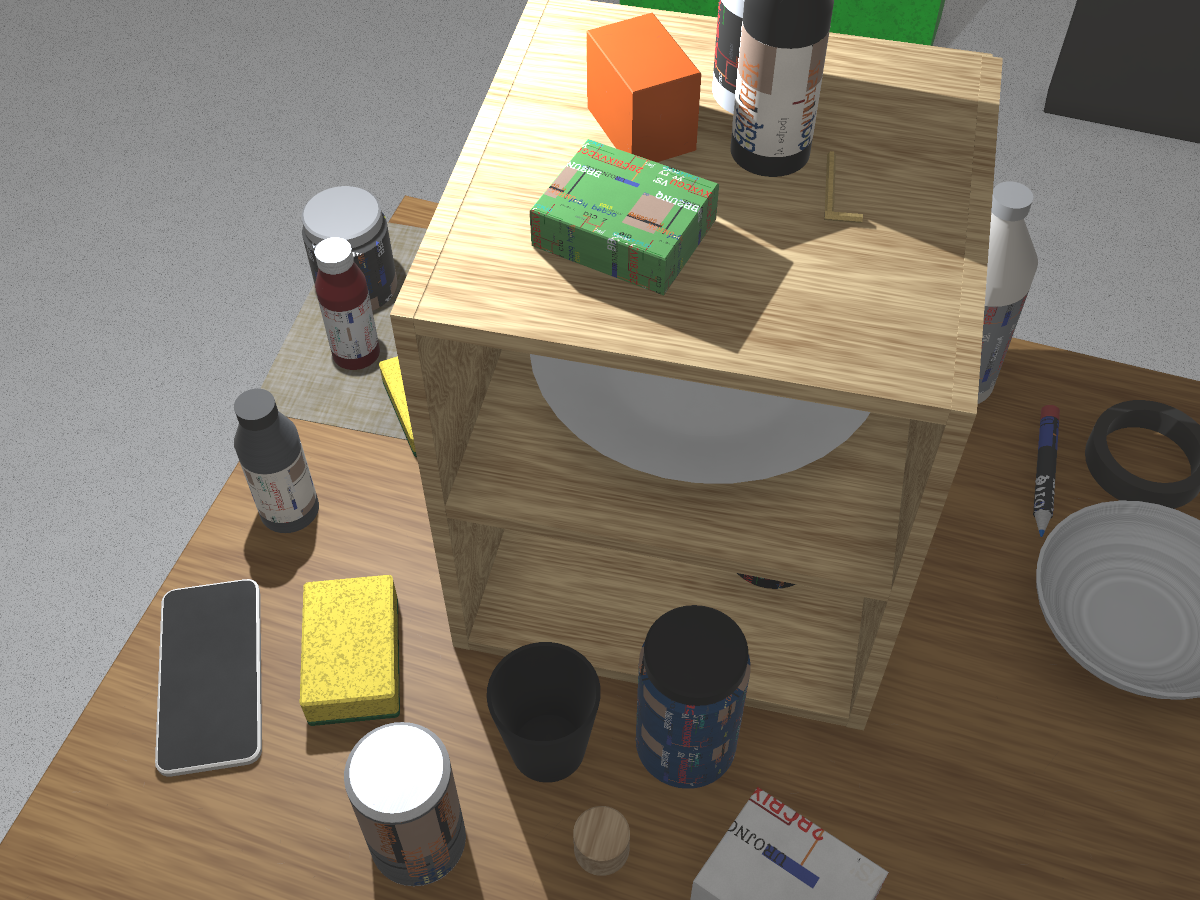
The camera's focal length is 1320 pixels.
1. Distance of the can at x=406, y=802 from the lens?
A: 80.6 cm
B: 119.6 cm
A
2. What is the distance between the camera and the cup at x=544, y=708?
A: 209.7 cm
B: 142.1 cm
C: 65.3 cm
D: 96.3 cm
D
3. Report the depth value at pixel x=507, y=20.
A: 167.2 cm
B: 109.1 cm
C: 256.1 cm
C
4. The bottle at x=274, y=463 or the jar at x=691, y=695: which one is farther away from the camera?
A: the bottle
B: the jar
A
5. Depth ordering question: pixel x=290, y=485 in front of pixel x=1143, y=219 relative to the camera?
A: Yes
B: No
A
6. From this vantage point, how far off is pixel x=526, y=441?
A: 186.5 cm
B: 88.6 cm
B
